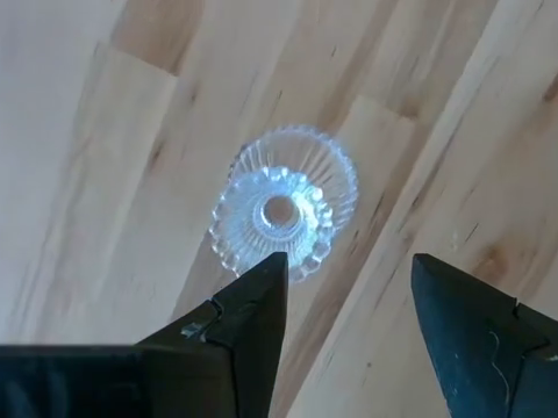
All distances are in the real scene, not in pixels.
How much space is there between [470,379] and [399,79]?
15.7 cm

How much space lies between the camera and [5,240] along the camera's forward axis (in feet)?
0.754

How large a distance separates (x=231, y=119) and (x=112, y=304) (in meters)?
0.129

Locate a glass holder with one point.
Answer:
(284, 214)

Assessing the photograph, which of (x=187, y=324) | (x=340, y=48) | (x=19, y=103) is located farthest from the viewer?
(x=19, y=103)

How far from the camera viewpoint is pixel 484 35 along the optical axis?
18.0cm

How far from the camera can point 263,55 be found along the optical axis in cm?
19.5

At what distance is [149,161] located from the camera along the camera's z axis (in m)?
0.212

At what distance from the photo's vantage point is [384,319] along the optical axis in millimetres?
213

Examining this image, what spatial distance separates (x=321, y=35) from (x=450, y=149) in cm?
8.9

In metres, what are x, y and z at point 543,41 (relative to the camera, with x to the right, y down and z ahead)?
(0.134, -0.085, 0.177)

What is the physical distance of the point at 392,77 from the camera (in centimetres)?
18.9

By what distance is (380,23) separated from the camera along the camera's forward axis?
0.608 feet

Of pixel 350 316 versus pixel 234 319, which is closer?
pixel 234 319

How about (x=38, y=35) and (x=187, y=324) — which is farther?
(x=38, y=35)

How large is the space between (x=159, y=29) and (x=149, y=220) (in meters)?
0.100

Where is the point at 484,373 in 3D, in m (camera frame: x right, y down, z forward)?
(0.038, 0.030, 0.065)

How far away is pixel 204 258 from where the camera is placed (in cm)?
21.8
